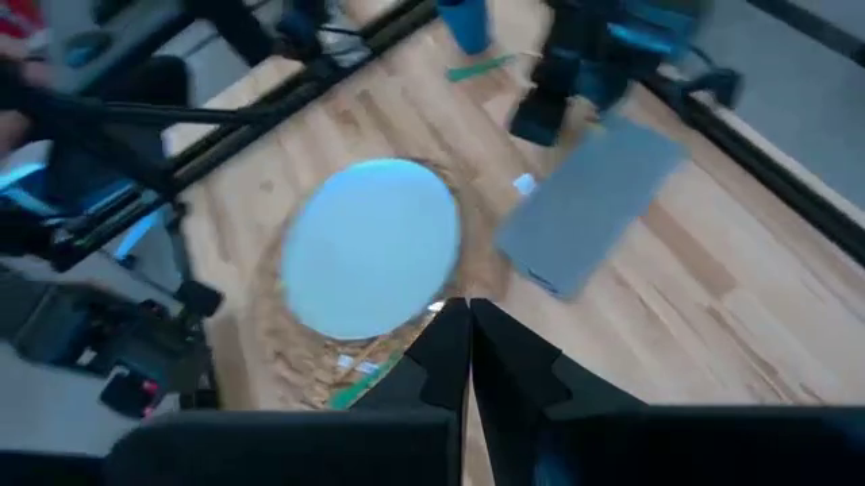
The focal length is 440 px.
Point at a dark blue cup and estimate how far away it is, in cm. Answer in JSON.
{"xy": [469, 33], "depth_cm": 67.2}
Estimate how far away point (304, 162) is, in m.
0.747
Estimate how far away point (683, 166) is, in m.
0.531
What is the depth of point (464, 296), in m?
0.541
